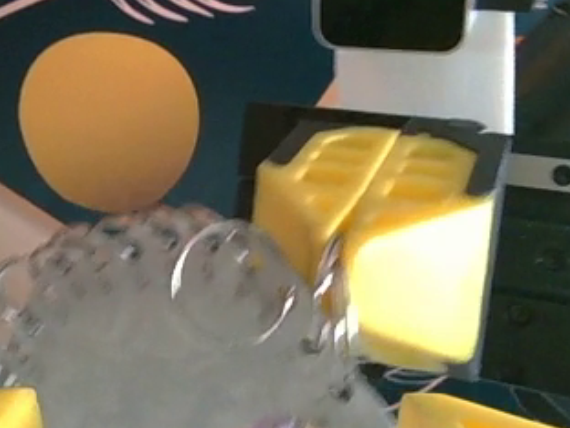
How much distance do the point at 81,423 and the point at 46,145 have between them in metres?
0.60

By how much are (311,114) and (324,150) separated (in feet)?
0.13

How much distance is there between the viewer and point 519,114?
26.5cm

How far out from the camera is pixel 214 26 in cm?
64.0

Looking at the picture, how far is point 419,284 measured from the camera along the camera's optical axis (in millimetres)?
141

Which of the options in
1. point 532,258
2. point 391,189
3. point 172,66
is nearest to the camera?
point 391,189

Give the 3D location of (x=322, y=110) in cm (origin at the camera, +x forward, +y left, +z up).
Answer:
(21.0, -1.0, 3.0)

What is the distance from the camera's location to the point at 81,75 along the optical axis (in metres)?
0.66

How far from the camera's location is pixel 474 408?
89mm

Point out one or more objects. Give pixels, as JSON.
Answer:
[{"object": "keyring", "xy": [236, 284]}]

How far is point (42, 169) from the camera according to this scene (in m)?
0.69

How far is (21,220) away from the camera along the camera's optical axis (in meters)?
0.71

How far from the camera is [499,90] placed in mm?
205

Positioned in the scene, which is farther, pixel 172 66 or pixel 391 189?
pixel 172 66

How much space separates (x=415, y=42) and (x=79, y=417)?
5.17 inches

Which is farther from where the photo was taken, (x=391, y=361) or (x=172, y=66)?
(x=172, y=66)

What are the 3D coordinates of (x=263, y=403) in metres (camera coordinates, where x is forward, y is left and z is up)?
(0.133, 0.004, -0.034)

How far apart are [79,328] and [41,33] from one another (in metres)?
0.58
